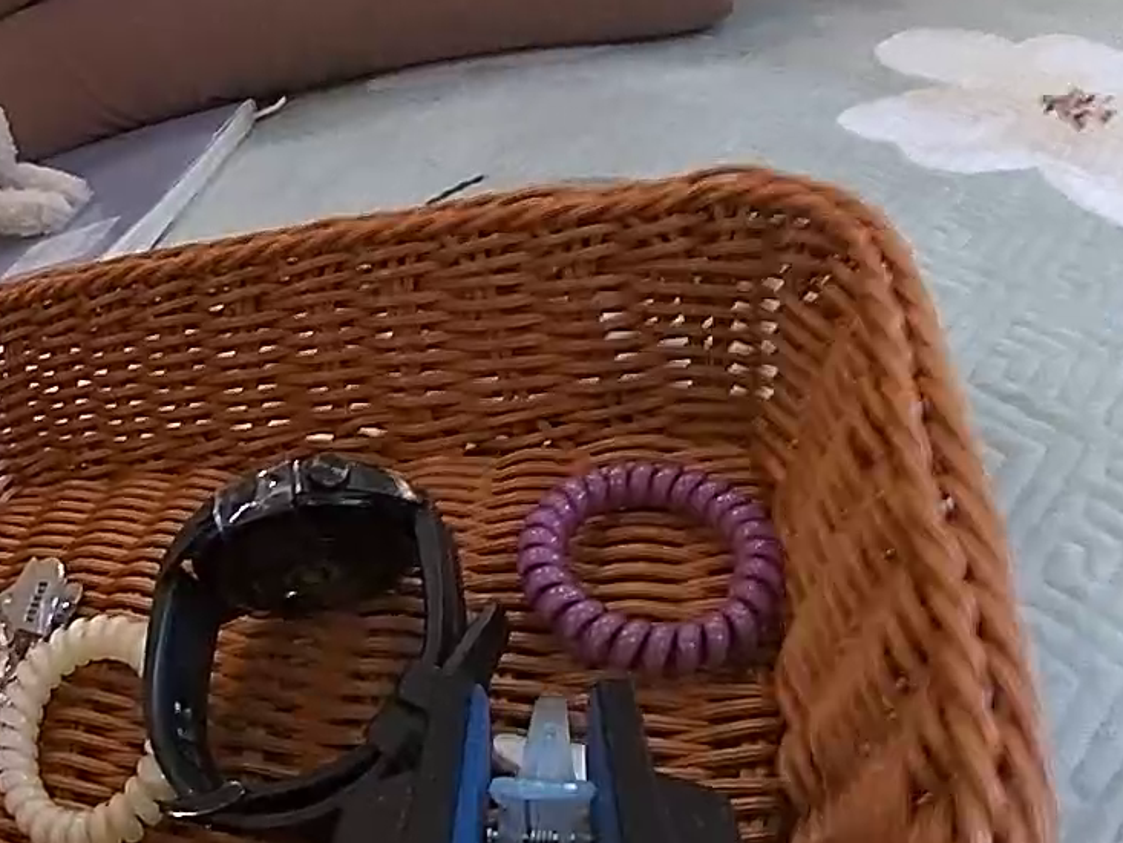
(1) The brown woven wicker basket seen at (749, 327) lands on which side, left or right, if the image is flipped side-to-side?
Solution: Left.
(2) After turning this image 90 degrees to the right, is the brown woven wicker basket seen at (749, 327) in the bottom or top half?
Solution: Bottom.
